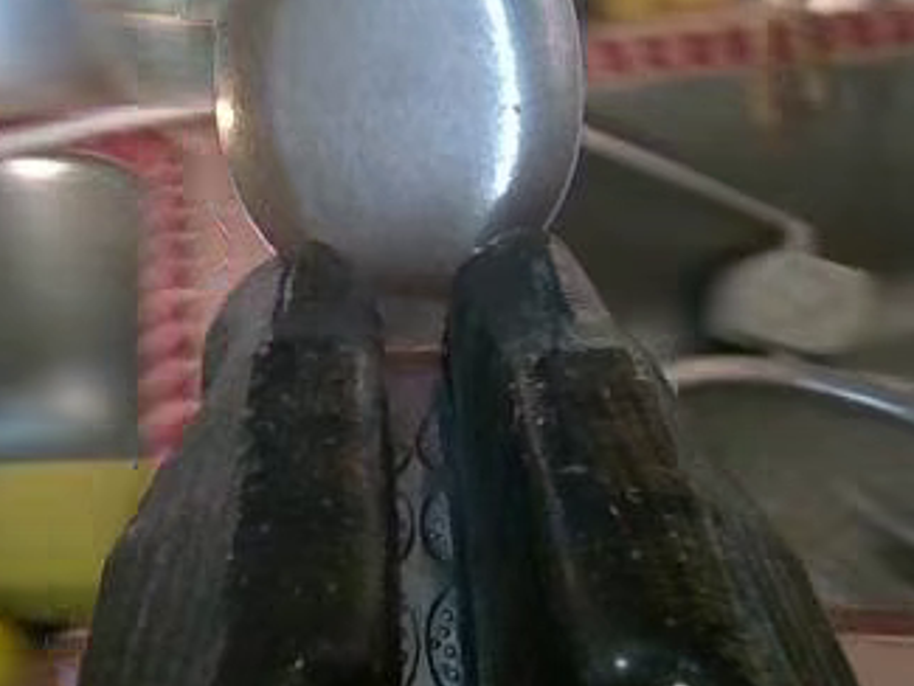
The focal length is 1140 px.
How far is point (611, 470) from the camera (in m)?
0.064
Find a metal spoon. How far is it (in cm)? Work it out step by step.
Position in the image: (400, 35)
Endpoints: (220, 27), (580, 46)
Apparent span = sqrt((580 - 220)^2 + (46 - 27)^2) = 361 px
True span ≈ 3.5 cm
Distance = focal length * true span / apparent span = 1140 * 3.5 / 361 = 11.1 cm
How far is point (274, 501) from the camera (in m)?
0.063
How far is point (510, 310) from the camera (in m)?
0.082
